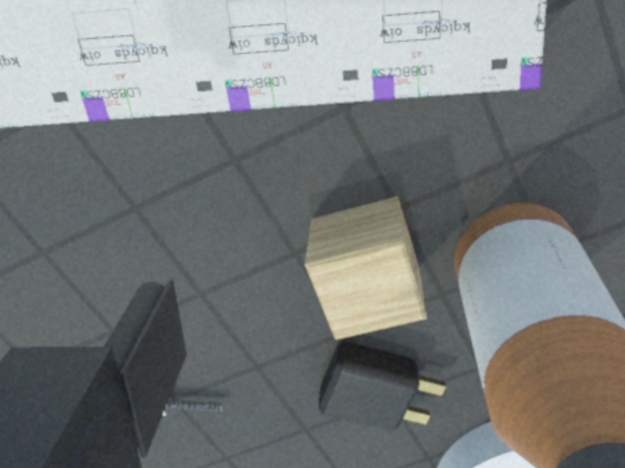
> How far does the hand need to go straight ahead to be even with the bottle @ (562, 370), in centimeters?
4.0 centimeters
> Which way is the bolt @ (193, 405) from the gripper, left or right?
left
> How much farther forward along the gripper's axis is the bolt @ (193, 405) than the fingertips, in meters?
0.139 meters
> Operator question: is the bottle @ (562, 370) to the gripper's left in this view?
no
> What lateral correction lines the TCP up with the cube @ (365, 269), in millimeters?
left by 11 millimeters
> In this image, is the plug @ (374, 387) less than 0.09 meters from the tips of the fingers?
no
